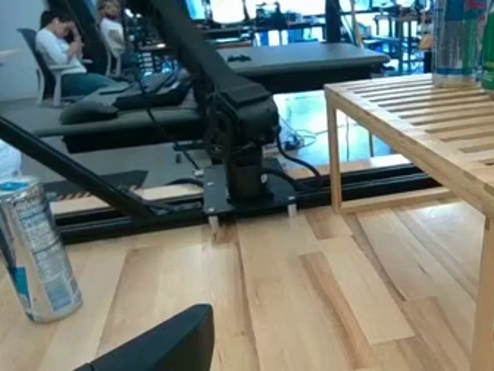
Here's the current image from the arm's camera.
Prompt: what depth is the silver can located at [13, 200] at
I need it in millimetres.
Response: 408 mm.

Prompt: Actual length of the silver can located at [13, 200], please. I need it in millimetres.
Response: 135 mm.

